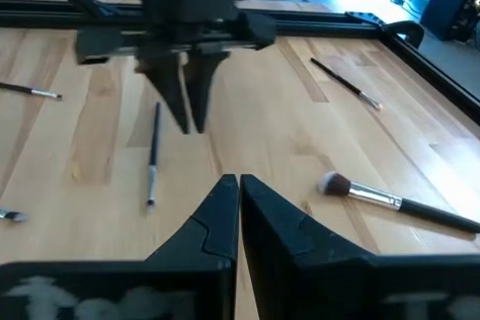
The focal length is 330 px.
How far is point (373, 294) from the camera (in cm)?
3.7
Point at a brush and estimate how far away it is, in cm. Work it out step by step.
Location: (334, 184)
Edges: (320, 180), (479, 222)
Span in the image = sqrt((479 - 320)^2 + (222 - 180)^2) = 164 px
Physical span: about 14.2 cm
Distance = focal length * physical span / span in the image = 330 * 14.2 / 164 = 28.6 cm
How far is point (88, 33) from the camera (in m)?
0.266
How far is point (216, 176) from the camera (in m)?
0.313
